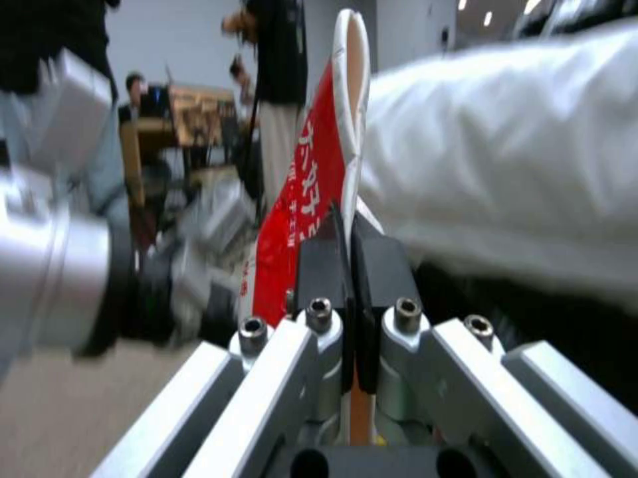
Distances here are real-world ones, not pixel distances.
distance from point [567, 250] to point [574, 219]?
1.1 inches
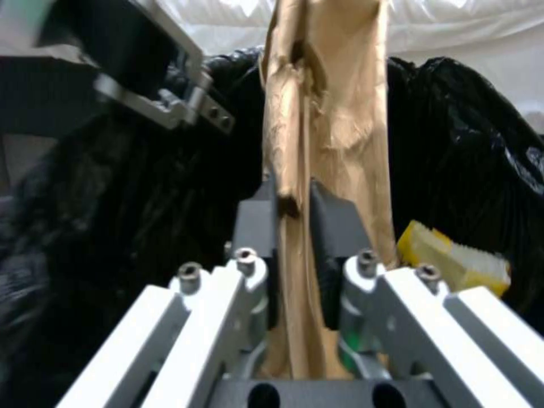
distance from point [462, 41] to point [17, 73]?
32.5 inches
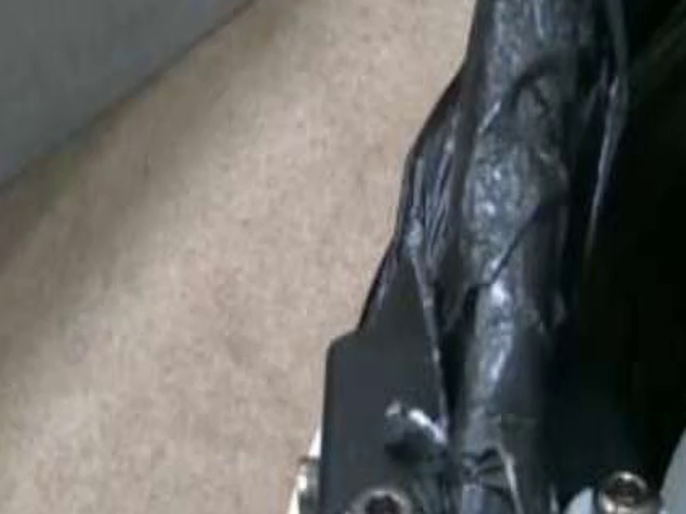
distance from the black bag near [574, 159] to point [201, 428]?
15.6 inches
